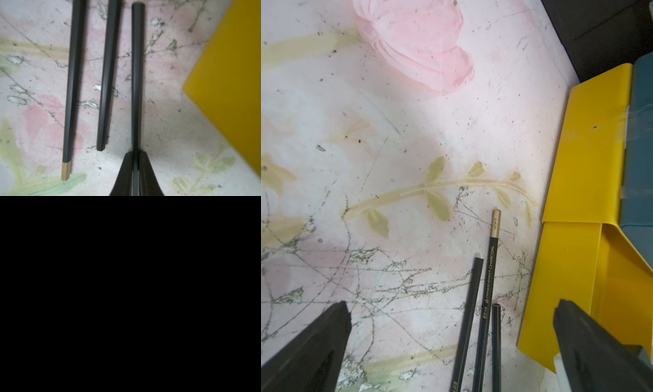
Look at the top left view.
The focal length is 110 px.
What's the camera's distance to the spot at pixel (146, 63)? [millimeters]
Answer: Maybe 71 mm.
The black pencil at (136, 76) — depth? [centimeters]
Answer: About 7.1 cm.
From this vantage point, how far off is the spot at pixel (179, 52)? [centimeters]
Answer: Somewhere near 6.7 cm.
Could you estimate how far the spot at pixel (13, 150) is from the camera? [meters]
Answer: About 0.109 m from the camera.
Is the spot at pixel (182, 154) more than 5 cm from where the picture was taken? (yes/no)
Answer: yes
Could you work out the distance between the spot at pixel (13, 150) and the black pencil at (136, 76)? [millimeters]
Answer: Approximately 135 mm.
